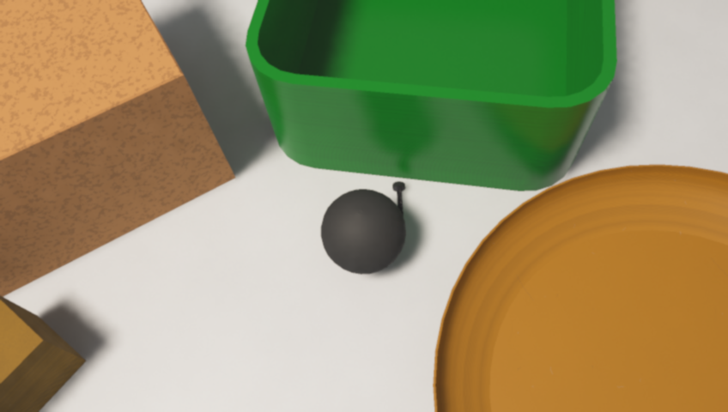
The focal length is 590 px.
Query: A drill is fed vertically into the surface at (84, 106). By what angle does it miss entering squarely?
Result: 0 degrees.
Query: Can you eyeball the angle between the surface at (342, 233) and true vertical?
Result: 54 degrees.
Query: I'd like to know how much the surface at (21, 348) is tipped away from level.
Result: 0 degrees.
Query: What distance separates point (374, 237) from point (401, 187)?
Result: 58 millimeters.
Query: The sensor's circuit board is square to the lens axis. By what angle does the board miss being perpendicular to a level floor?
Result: 62 degrees.
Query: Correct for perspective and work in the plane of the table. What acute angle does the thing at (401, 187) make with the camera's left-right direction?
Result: 88 degrees.
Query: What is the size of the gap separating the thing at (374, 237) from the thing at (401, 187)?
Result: 8 millimeters.
